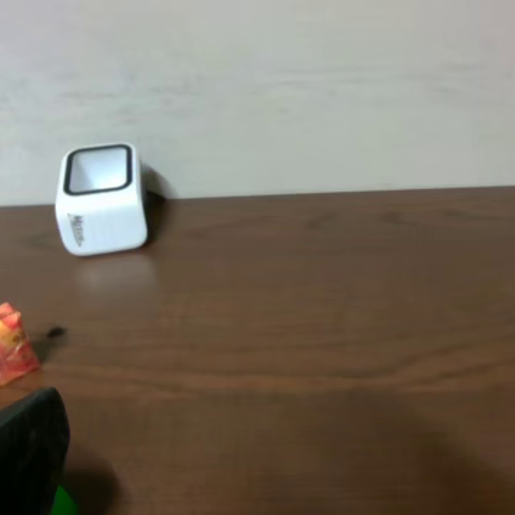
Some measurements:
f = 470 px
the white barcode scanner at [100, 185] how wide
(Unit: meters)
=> Approximately 0.087 meters
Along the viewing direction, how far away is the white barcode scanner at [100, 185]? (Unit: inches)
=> Approximately 19.7 inches
